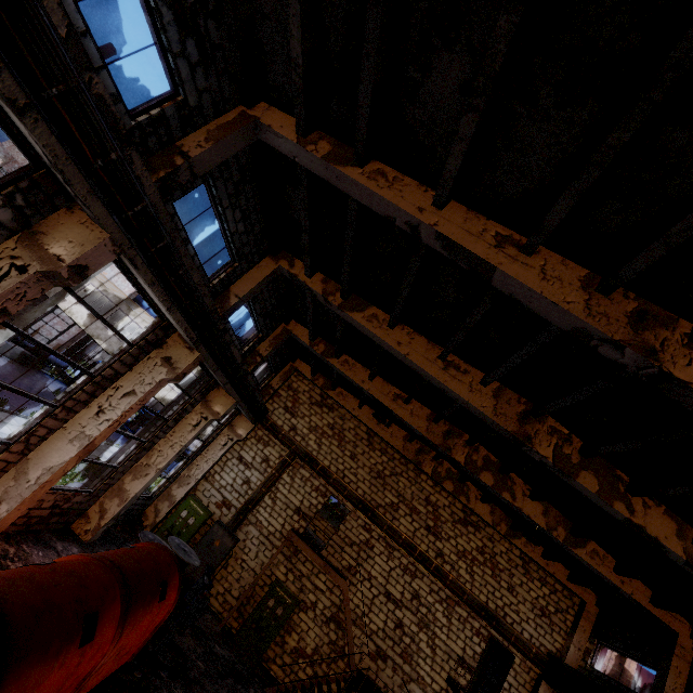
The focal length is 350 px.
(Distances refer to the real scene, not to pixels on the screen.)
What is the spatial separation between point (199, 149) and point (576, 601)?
2181 centimetres

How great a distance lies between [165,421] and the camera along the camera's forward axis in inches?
485

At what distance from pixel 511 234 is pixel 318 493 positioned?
571 inches

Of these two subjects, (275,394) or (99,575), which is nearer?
(99,575)

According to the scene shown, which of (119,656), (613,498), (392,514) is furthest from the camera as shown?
(392,514)

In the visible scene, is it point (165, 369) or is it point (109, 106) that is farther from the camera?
point (165, 369)

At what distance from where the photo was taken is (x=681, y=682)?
10719 millimetres

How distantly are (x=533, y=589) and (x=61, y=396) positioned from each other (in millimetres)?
19408

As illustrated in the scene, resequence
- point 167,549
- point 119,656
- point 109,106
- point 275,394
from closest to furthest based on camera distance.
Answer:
point 109,106, point 119,656, point 167,549, point 275,394

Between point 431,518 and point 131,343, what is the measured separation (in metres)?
14.8

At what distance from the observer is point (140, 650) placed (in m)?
8.75

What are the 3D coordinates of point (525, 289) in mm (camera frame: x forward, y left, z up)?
(5617, -2905, 922)

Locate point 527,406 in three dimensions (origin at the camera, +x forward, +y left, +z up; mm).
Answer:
(9453, -4948, -1640)

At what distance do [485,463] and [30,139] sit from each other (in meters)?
14.5

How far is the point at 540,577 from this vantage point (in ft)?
51.7

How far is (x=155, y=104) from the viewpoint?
5793 mm

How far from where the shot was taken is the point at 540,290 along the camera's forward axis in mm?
5516

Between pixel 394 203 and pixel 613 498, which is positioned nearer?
pixel 394 203

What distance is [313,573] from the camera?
15.2m

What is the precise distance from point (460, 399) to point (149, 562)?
882cm

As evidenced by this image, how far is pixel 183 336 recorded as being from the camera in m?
8.97

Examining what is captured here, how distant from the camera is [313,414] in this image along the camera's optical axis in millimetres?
18234

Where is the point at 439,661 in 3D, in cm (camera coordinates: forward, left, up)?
(1423, -380, -1292)
